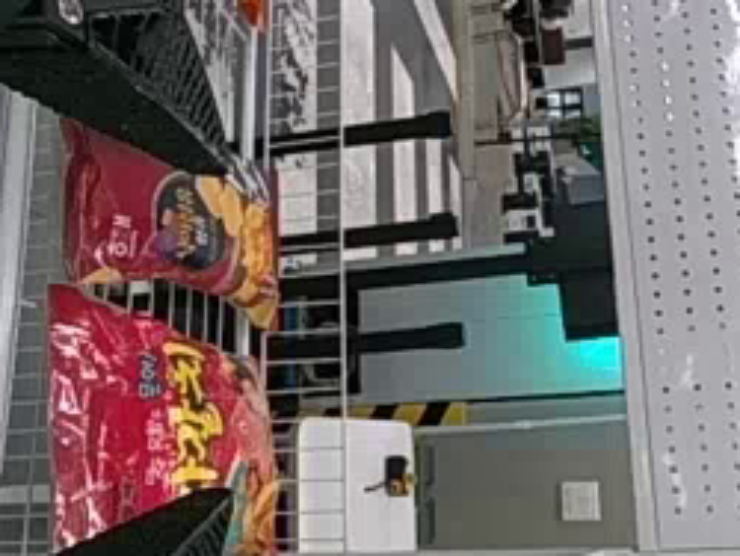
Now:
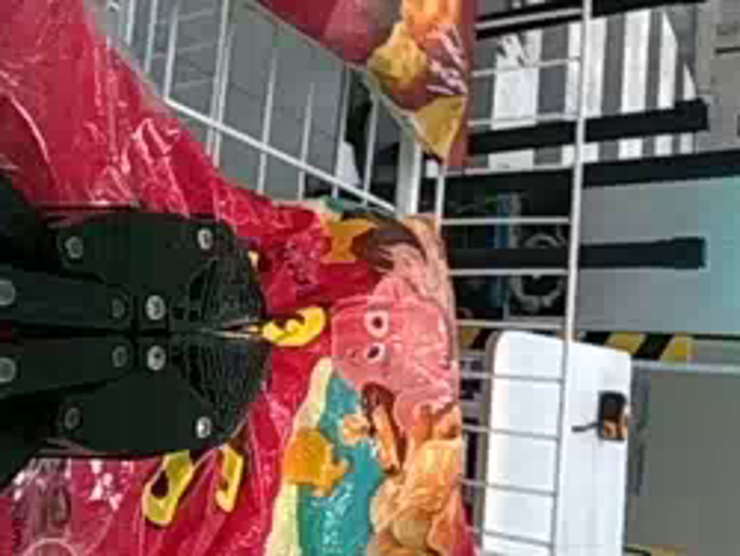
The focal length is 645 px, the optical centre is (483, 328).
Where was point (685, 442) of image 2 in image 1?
[467, 492]
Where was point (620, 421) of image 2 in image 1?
[403, 479]
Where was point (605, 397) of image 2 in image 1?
[390, 461]
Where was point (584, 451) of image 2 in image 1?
[376, 506]
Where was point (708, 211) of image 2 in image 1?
[461, 303]
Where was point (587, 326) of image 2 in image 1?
[377, 401]
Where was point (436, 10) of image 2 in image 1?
[263, 265]
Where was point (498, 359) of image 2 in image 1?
[301, 440]
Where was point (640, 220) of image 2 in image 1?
[414, 306]
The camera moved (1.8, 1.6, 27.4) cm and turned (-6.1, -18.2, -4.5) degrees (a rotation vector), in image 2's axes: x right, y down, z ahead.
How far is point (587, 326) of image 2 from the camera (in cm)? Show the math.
Match in image 1: (377, 401)
Lens distortion: small
Corrected for the turn = (377, 401) rotated by (6.1, 18.2, 4.5) degrees = (581, 331)
Parallax in x = 581 - 587 = -6 px, too small to triangulate
Estimated depth ≈ 193.7 cm
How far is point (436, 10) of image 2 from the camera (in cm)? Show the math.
Match in image 1: (263, 265)
Lens distortion: small
Corrected for the turn = (263, 265) rotated by (6.1, 18.2, 4.5) degrees = (482, 191)
Parallax in y = 191 - 10 = 181 px
Pixels from centre = 191 - 328 = -137 px
Depth = (focal length · move down - pixels from centre · move ahead) / parallax = (645 · 1.6 - (-137) · 27.4) / 181 = (1032 - (-3753.8)) / 181 = 4785.8 / 181 = 26.4 cm
